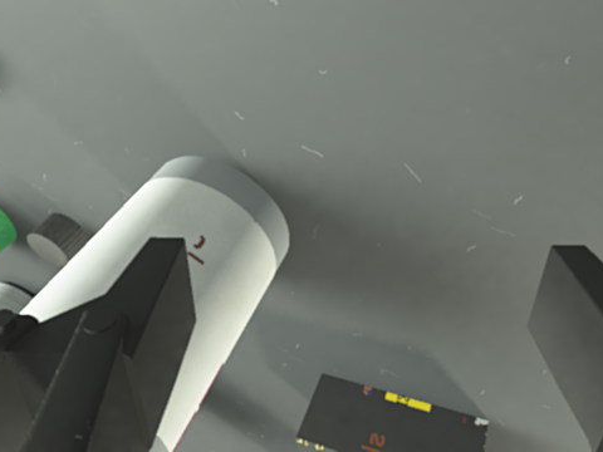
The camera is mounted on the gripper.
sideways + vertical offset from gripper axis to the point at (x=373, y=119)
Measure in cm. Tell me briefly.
Just 0.7cm to the right and 1.2cm up.
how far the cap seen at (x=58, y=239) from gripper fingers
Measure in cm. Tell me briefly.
The gap is 22.4cm.
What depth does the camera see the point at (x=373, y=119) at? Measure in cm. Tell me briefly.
16.5cm, roughly.
